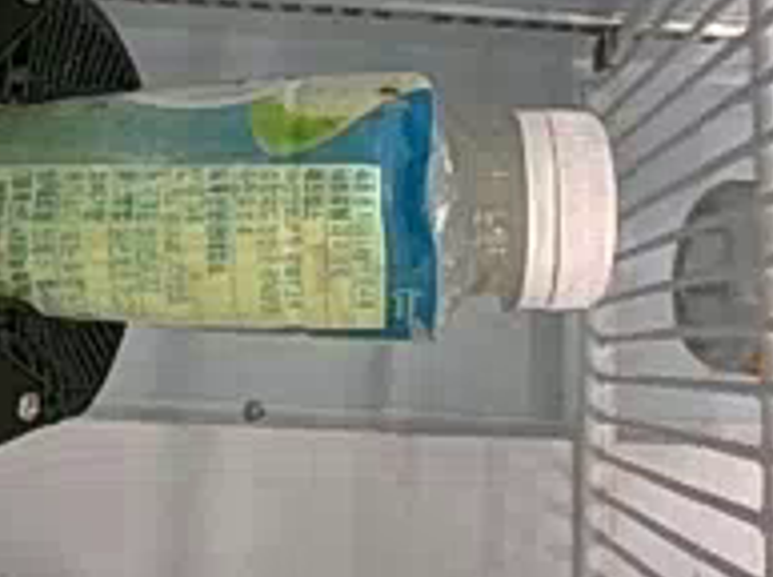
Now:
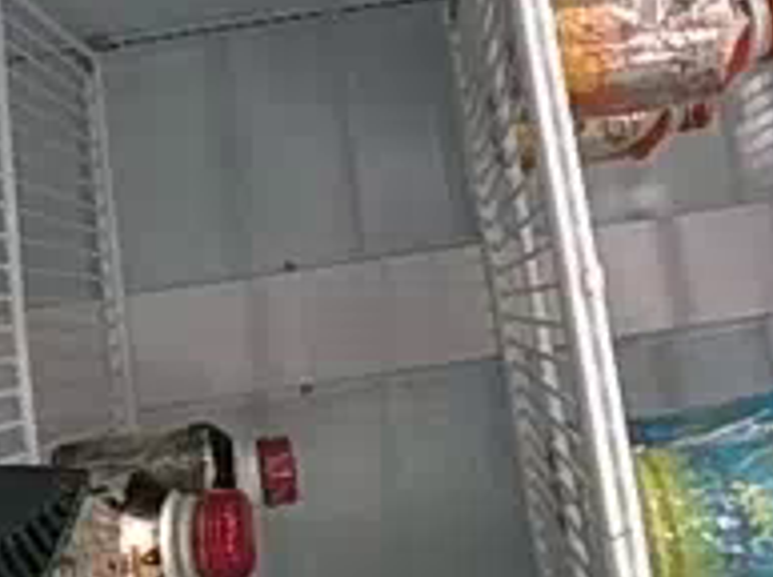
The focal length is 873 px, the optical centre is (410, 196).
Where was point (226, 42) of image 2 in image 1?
[227, 27]
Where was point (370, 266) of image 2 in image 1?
[387, 442]
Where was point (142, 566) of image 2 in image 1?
out of view
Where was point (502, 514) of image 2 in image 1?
out of view
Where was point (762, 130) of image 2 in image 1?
out of view
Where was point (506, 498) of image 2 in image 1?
out of view
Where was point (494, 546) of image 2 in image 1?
out of view
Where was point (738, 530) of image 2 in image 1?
out of view
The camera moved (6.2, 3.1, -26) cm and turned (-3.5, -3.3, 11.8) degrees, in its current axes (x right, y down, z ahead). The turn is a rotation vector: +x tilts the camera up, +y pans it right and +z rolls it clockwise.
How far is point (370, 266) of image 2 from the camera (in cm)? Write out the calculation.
In image 1: (387, 442)
Lens distortion: small
Corrected for the turn = (387, 442) rotated by (3.5, 3.3, -11.8) degrees = (482, 380)
Disparity in y = 380 - 266 = 114 px
Pixels from centre = 380 - 196 = 184 px
Depth = (focal length * move down - pixels from centre * move ahead) / disparity = (873 * 3.1 - 184 * (-26)) / 114 = (2706.3 - (-4784)) / 114 = 7490.3 / 114 = 65.7 cm
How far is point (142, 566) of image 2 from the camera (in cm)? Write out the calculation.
In image 1: out of view, so can't triangulate
Depth ~ 34.6 cm
